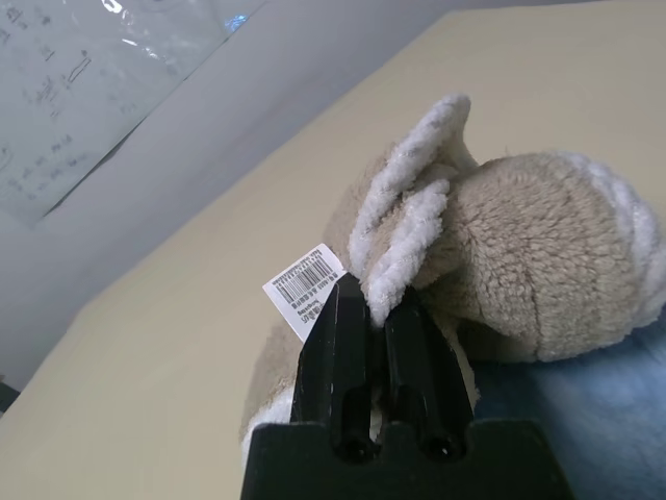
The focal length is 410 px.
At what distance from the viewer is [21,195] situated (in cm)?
118.1

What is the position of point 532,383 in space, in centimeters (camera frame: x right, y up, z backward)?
(7.8, -5.0, -15.3)

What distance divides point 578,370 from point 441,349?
9.0cm

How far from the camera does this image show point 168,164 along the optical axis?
1178 mm

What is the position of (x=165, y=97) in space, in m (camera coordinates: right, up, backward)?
(-0.432, 0.416, -1.101)

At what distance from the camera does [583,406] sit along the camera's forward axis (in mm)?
138

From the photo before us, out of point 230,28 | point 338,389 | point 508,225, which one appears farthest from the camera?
point 230,28

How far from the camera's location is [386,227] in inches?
4.31

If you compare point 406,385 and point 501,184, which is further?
point 501,184

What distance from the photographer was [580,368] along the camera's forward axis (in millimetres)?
145

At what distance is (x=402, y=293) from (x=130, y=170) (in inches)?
49.06

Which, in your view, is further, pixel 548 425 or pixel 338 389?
pixel 548 425

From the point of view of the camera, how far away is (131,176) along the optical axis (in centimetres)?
118.2

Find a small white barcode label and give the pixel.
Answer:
(306, 286)

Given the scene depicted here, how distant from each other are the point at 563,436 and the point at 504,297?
0.072m

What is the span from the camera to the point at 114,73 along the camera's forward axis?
106.3cm

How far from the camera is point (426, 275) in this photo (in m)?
0.107

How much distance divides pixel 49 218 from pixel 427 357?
1422mm
